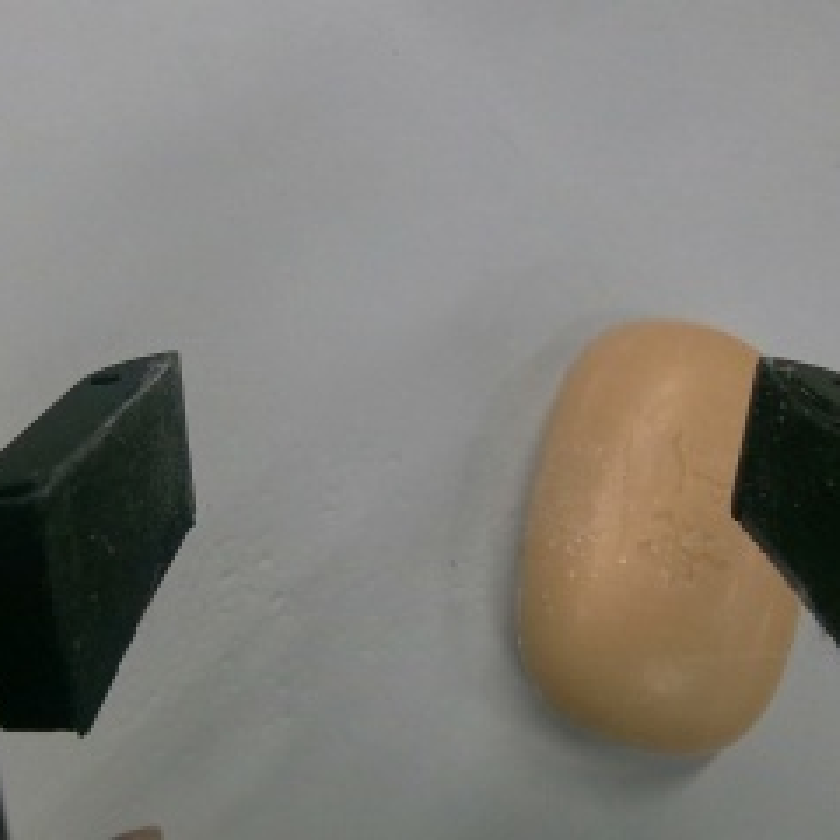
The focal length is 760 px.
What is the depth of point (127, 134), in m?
0.203
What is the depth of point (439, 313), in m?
0.192
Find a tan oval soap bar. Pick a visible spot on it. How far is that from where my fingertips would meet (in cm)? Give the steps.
Where the fingertips would meet: pixel (450, 387), depth ≈ 10.8 cm
Tan oval soap bar: pixel (656, 600), depth ≈ 14.9 cm
Ahead = object depth - fingertip depth = 14.9 - 10.8 = 4.1 cm
Right of the fingertips ≈ 4.2 cm
Down from the fingertips ≈ 4.0 cm
Total distance = √(ahead² + right² + down²) = √(4.1² + 4.2² + 4.0²) = 7.1 cm
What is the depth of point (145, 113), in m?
0.206
